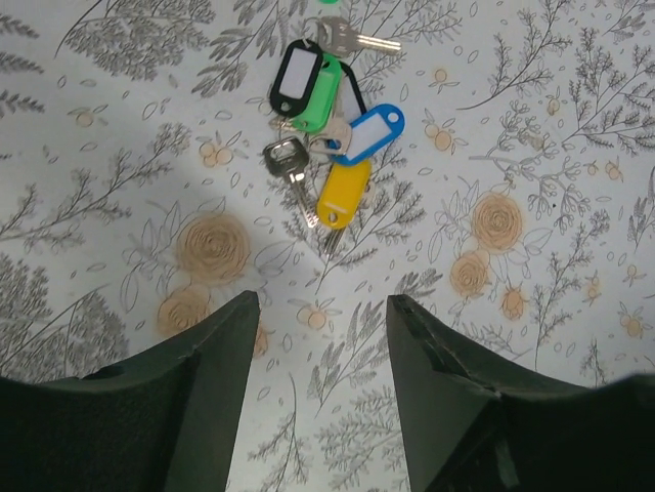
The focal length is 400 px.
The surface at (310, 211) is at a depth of 23.3 cm.
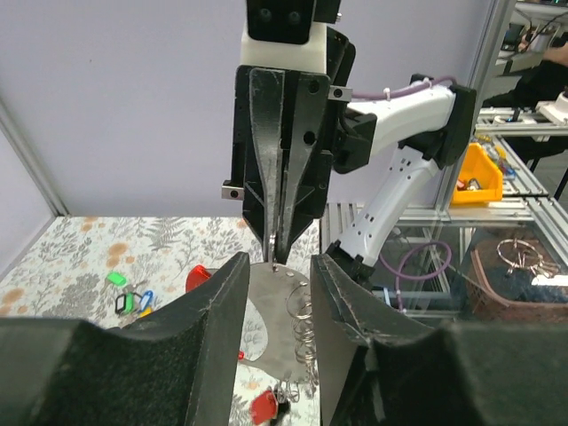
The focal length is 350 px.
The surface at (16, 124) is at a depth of 80.9 cm.
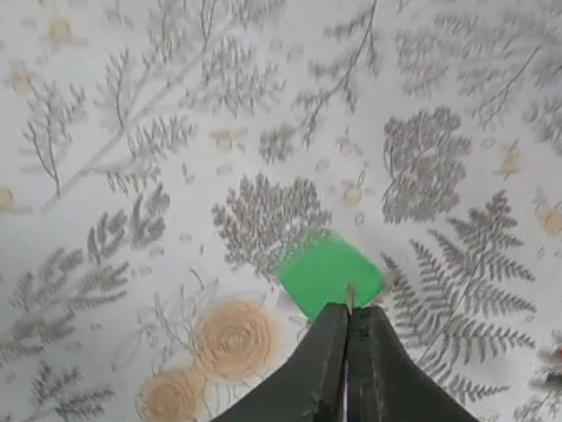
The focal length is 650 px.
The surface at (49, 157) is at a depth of 32.7 cm.
